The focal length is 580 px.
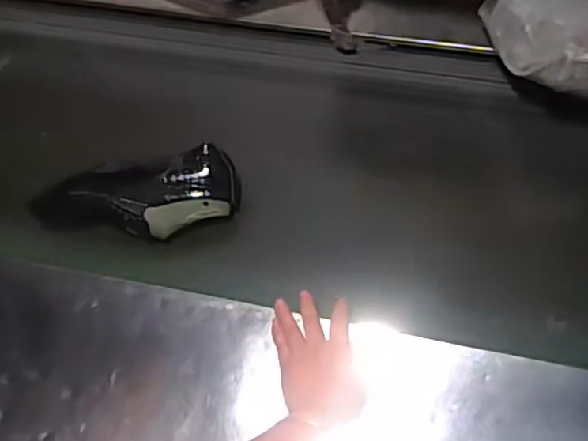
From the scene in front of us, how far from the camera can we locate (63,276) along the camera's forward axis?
30.81 inches

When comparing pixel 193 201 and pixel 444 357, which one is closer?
pixel 444 357

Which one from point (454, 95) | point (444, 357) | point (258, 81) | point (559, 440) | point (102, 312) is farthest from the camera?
point (258, 81)

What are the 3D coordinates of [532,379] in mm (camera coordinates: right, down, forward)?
(269, 179, 614)

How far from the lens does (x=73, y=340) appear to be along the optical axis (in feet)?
2.43

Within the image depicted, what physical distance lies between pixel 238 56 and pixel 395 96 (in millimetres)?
309

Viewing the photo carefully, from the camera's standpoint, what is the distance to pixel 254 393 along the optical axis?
66.8 centimetres

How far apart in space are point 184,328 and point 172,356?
0.04 m

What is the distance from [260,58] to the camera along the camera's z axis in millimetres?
1093

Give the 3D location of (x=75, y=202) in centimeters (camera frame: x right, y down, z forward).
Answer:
(-29.2, -2.0, 85.2)

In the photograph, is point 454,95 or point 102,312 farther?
point 454,95

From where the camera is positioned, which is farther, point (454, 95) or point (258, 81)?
point (258, 81)

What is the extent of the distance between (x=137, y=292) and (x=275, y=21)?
0.53 meters

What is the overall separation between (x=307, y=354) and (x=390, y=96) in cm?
50.7

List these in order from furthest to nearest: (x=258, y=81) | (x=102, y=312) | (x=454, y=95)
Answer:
(x=258, y=81), (x=454, y=95), (x=102, y=312)

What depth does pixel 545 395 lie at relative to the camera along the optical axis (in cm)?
60.6

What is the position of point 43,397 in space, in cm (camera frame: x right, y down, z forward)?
(-28.7, 20.9, 70.9)

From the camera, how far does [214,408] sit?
2.181ft

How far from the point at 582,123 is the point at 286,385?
0.59m

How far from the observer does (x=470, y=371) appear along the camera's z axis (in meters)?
0.64

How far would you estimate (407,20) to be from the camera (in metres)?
0.96

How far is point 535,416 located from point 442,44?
0.58 m

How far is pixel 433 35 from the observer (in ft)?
3.06
